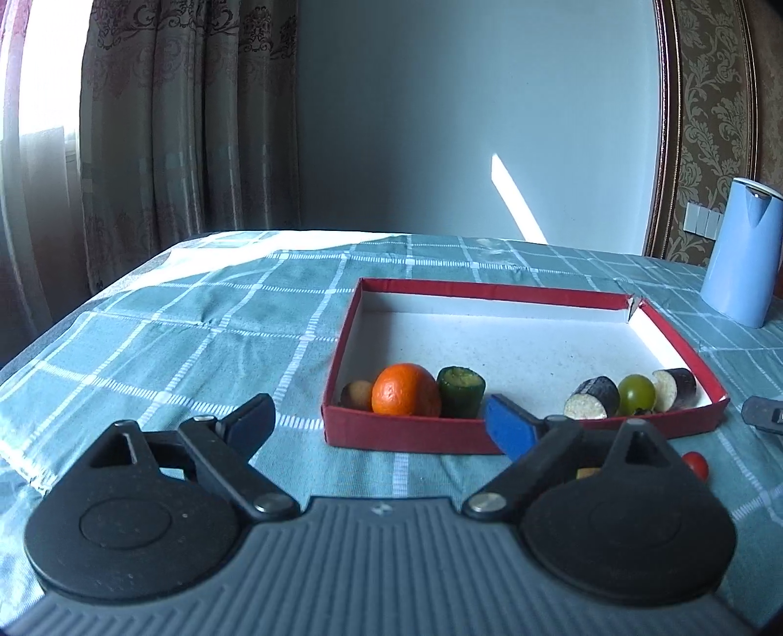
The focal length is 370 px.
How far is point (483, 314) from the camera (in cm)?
34.8
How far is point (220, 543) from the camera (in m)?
0.05
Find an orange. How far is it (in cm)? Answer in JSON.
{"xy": [403, 389], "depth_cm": 19.5}
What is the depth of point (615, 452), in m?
0.07
